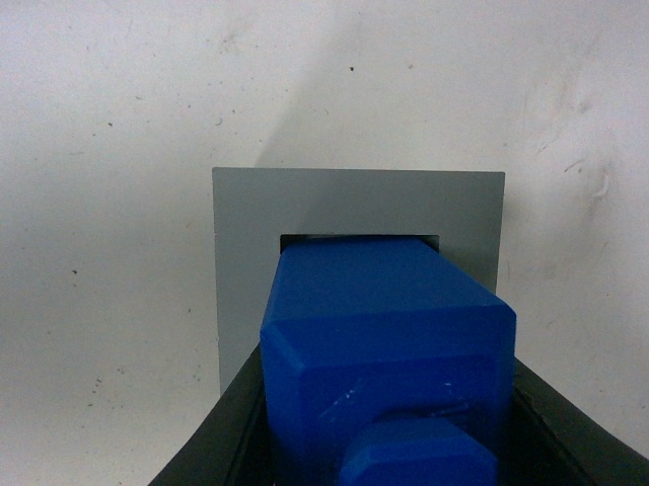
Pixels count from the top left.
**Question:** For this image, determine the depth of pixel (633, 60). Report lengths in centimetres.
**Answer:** 20.0

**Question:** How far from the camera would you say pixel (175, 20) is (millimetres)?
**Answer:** 182

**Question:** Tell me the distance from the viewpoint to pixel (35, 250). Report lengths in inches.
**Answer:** 7.6

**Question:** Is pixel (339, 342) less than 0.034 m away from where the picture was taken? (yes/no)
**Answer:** No

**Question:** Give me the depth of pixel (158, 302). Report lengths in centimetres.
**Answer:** 20.1

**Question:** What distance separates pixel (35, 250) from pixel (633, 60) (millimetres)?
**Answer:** 309

